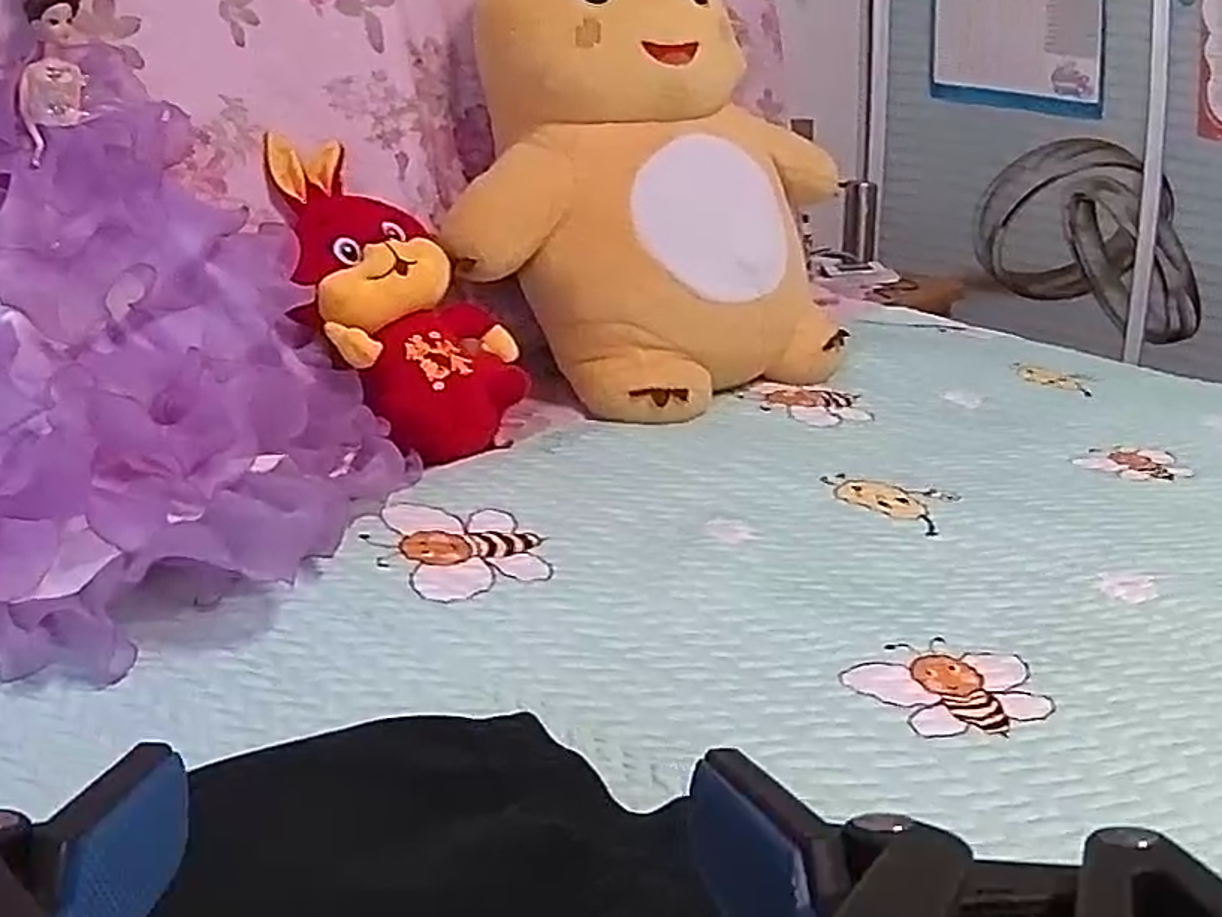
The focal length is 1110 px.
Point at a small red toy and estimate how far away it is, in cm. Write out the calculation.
Location: (440, 365)
Edge pixels: (265, 148), (495, 443)
Apparent span = √((495 − 265)² + (443 − 148)²) = 374 px
True span ≈ 38.9 cm
Distance from the camera = focal length × true span / apparent span = 1110 × 38.9 / 374 = 115.5 cm
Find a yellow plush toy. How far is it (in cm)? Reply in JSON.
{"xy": [639, 204], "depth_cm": 118.3}
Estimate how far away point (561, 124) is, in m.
1.198
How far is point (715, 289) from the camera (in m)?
1.203
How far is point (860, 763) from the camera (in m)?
0.620
